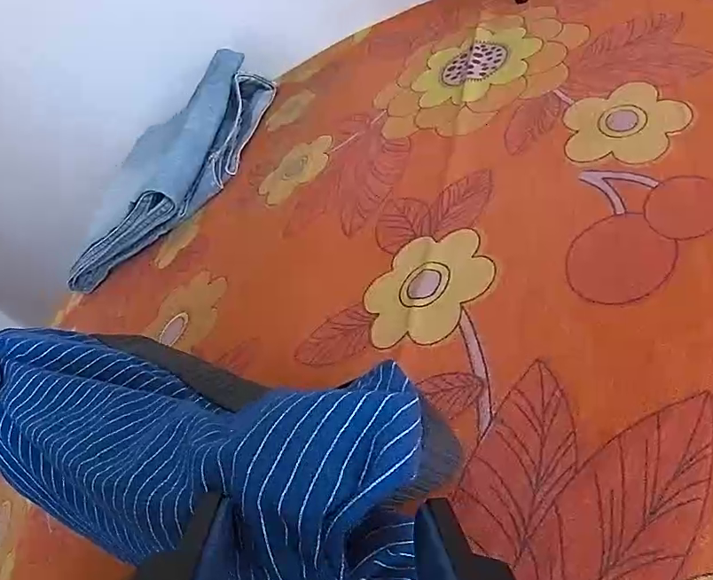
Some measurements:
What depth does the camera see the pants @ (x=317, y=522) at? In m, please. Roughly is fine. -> 0.11 meters
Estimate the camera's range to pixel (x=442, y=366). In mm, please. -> 219 millimeters
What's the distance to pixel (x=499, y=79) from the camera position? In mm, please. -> 335 millimeters
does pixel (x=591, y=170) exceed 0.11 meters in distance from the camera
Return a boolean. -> True
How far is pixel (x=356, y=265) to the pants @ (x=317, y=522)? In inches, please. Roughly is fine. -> 8 inches
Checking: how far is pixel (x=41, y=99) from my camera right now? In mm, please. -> 742 millimeters
